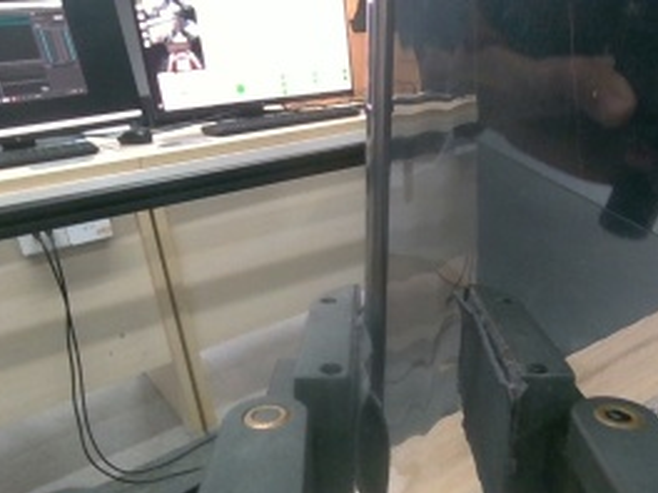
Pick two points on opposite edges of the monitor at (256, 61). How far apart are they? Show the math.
Real span ≈ 58.9 cm
Endpoints: (143, 61), (350, 61)
Span in pixels = 350 − 143 = 207 px
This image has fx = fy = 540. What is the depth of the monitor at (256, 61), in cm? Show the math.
Distance from the camera = focal length × real span ÷ span in pixels = 540 × 58.9 ÷ 207 = 153.7 cm
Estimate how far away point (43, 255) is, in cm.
106.3
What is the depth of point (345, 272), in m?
1.548
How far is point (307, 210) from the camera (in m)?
1.408
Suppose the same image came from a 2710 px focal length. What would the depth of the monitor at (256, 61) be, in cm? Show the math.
Distance from the camera = focal length × real span ÷ span in pixels = 2710 × 58.9 ÷ 207 = 771.1 cm
